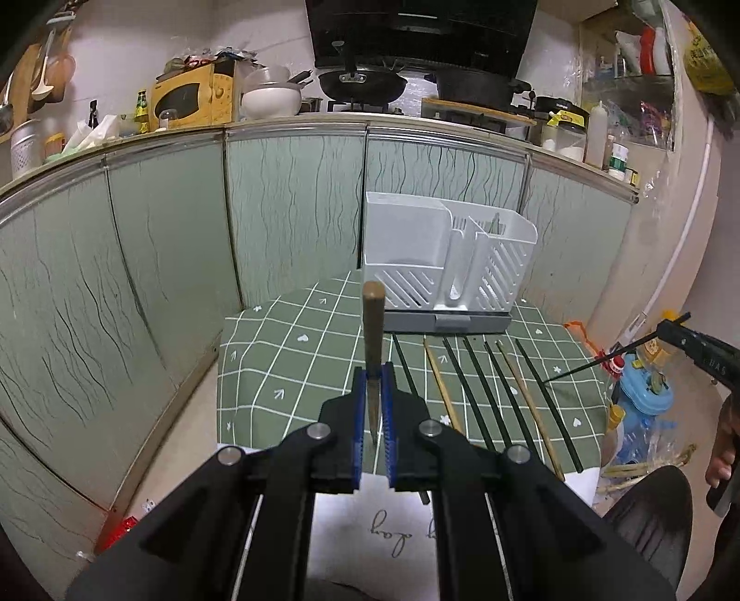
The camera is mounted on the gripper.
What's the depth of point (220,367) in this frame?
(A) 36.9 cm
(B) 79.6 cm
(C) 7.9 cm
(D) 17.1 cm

A

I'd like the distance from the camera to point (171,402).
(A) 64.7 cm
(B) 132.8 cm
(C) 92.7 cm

A

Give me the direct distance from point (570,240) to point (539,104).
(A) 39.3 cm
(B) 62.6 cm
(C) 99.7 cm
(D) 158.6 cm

B

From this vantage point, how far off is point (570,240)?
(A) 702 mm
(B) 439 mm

A

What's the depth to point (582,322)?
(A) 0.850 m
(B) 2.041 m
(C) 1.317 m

A

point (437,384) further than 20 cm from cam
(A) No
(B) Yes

B

